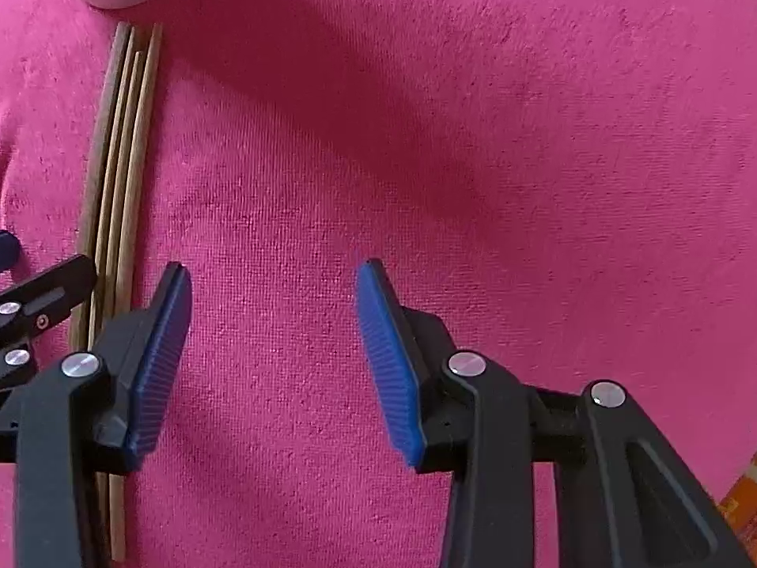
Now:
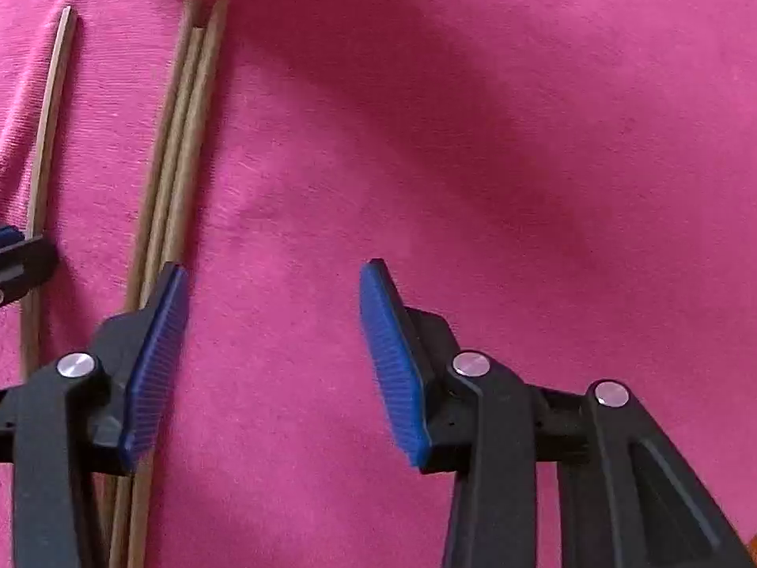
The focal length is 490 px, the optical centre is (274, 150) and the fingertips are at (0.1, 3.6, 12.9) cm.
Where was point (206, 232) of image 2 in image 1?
[154, 222]
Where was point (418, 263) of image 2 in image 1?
[337, 235]
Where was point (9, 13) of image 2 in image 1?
out of view
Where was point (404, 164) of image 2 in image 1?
[318, 151]
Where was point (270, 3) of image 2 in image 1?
[198, 26]
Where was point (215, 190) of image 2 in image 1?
[159, 186]
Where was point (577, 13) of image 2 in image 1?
[471, 2]
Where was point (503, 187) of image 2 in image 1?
[411, 164]
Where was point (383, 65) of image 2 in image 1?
[295, 69]
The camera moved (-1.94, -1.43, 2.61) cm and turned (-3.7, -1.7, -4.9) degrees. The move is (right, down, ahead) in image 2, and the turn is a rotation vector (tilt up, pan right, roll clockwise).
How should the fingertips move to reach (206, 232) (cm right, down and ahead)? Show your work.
Same point in image 1: (154, 222)
Lens distortion: small
With the camera's turn undone = (154, 222) rotated by (3.7, 1.7, 4.9) degrees = (166, 180)
Parallax in y = 180 - 232 = -52 px
Pixels from centre = 180 - 150 = 30 px
Depth = (focal length * move down - pixels from centre * move ahead) / parallax = (490 * (-1.43) - 30 * 2.61) / (-52) = (-700.7 - 78.3) / (-52) = -779 / (-52) = 15.0 cm
Right of the camera = (x - centre x) * depth / focal length = (206 - 274) * 15.0 / 490 = -2.1 cm
Down from the camera = (y - centre y) * depth / focal length = (232 - 150) * 15.0 / 490 = 2.5 cm
Offset = (right, down, depth) - fingertips = (-2.1, 2.5, 15.0) - (0.1, 3.6, 12.9) = (-2.2, -1.1, 2.1) cm
Is that point where the fingertips would close? no
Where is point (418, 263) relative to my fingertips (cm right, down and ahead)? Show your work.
Same point in image 1: (337, 235)
Lens distortion: too large to triangulate
Estimated depth ~ 13.9 cm
Right of the camera ~ 4.3 cm
Down from the camera ~ 3.4 cm
Offset = (right, down, depth) - fingertips = (4.3, 3.4, 13.9) - (0.1, 3.6, 12.9) = (4.2, -0.2, 1.0) cm
Is that point where the fingertips would close? maybe
